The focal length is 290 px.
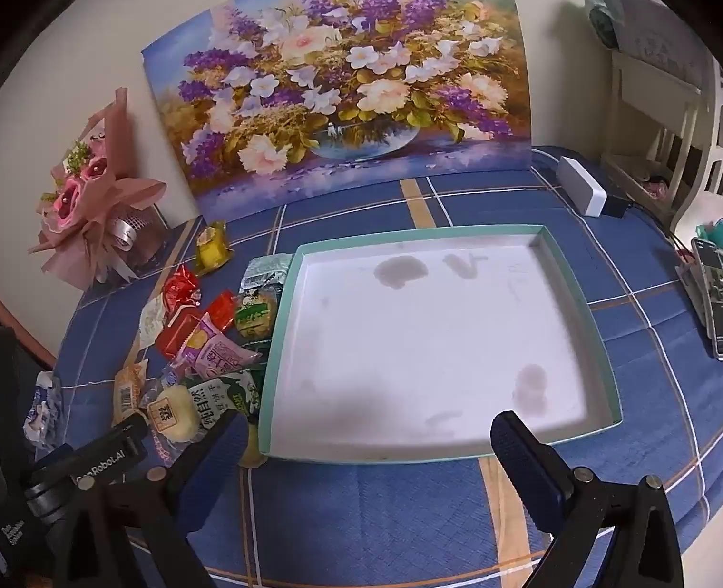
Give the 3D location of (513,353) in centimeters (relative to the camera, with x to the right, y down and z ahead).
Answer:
(13.6, 5.1, 23.2)

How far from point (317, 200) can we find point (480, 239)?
27.1 centimetres

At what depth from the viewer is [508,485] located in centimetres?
16.4

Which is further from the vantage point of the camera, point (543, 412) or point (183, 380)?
point (183, 380)

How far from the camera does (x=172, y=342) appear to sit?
0.285 metres

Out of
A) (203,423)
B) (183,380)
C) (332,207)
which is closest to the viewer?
(203,423)

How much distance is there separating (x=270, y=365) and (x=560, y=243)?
36.3 cm

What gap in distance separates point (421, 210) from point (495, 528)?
376 mm

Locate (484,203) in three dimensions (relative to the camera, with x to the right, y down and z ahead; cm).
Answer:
(17.4, -13.3, 37.9)

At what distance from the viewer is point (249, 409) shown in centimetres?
22.5

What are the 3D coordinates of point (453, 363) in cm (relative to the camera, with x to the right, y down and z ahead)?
(8.0, 5.9, 24.0)

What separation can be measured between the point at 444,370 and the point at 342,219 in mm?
263

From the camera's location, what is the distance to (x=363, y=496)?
0.184 m

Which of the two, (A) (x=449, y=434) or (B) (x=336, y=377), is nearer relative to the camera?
(A) (x=449, y=434)

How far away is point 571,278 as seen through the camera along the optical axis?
0.242 m

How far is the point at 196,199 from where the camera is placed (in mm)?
454

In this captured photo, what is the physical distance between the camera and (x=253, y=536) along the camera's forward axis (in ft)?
0.554

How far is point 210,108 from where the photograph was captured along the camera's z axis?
353 millimetres

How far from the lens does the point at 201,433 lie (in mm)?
225

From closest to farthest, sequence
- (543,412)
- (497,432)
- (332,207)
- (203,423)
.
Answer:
(497,432) < (543,412) < (203,423) < (332,207)

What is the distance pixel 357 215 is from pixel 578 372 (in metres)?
0.338

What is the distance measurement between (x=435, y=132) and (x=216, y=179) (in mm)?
369

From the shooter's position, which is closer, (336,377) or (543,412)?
(543,412)
